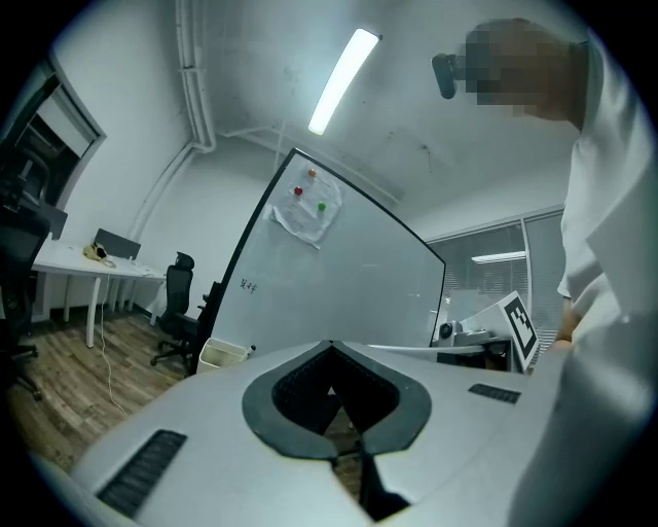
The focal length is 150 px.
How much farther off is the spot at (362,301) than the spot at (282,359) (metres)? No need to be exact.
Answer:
about 0.5 m
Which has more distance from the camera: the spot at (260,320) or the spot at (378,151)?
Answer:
the spot at (378,151)
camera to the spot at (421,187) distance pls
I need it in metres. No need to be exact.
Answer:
about 2.3 m
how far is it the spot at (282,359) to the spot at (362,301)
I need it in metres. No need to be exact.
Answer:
about 0.6 m
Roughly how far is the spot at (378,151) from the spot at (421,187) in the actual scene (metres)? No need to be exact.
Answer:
about 1.0 m
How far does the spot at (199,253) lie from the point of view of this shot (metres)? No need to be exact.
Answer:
about 1.8 m
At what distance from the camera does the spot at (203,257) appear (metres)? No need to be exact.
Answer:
about 1.8 m
